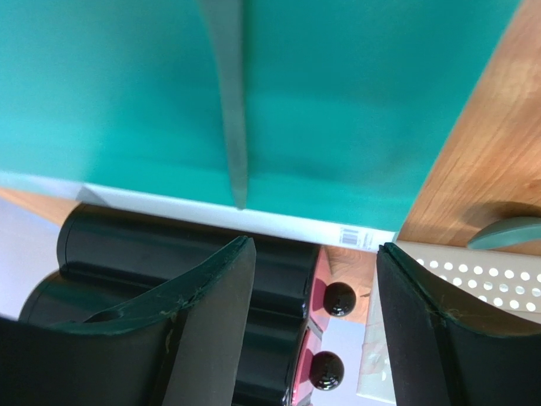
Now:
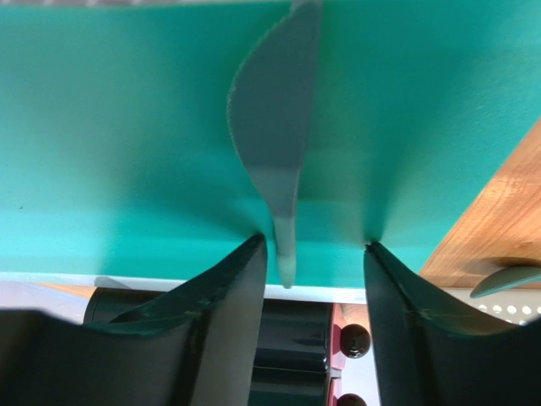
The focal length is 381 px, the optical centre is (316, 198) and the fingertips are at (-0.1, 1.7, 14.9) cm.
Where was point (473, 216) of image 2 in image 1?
[483, 130]
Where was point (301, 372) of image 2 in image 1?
[275, 314]
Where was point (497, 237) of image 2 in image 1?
[506, 168]
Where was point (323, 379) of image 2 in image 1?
[298, 325]
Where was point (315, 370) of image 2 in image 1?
[290, 313]
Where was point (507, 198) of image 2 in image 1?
[526, 101]
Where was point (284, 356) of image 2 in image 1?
[257, 297]
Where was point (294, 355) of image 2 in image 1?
[267, 297]
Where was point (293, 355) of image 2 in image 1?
[266, 296]
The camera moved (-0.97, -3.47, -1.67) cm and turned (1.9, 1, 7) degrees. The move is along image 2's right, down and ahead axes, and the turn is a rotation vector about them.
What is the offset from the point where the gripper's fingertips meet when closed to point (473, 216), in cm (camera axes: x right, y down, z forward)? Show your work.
Same point in image 1: (483, 130)
Lens distortion: small
With the camera's turn undone = (483, 130) rotated by (-1.9, -1, -7) degrees = (466, 124)
Parallax in y = 124 − 216 = -92 px
Pixels from centre = 124 − 198 = -74 px
Depth = (focal length × move down − pixels from centre × move ahead) / parallax = (381 × (-3.47) − (-74) × (-1.67)) / (-92) = (-1322.07 − 123.58) / (-92) = -1445.65 / (-92) = 15.7 cm
Right of the camera = (x − centre x) × depth / focal length = (473 − 316) × 15.7 / 381 = 6.5 cm
Down from the camera = (y − centre y) × depth / focal length = (216 − 198) × 15.7 / 381 = 0.7 cm
From the fingertips = (right, down, depth) − fingertips = (6.5, 0.7, 15.7) − (-0.1, 1.7, 14.9) = (6.6, -1.0, 0.8) cm
Would closing now pinch that exact spot? no
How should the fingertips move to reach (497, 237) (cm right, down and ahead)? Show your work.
Same point in image 1: (506, 168)
Lens distortion: small
With the camera's turn undone = (506, 168) rotated by (-1.9, -1, -7) degrees = (493, 159)
Parallax in y = 159 − 237 = -78 px
Pixels from centre = 159 − 198 = -39 px
Depth = (focal length × move down − pixels from centre × move ahead) / parallax = (381 × (-3.47) − (-39) × (-1.67)) / (-78) = (-1322.07 − 65.13) / (-78) = -1387.2 / (-78) = 17.8 cm
Right of the camera = (x − centre x) × depth / focal length = (497 − 316) × 17.8 / 381 = 8.5 cm
Down from the camera = (y − centre y) × depth / focal length = (237 − 198) × 17.8 / 381 = 1.8 cm
From the fingertips = (right, down, depth) − fingertips = (8.5, 1.8, 17.8) − (-0.1, 1.7, 14.9) = (8.6, 0.1, 2.9) cm
Would closing now pinch that exact spot? no
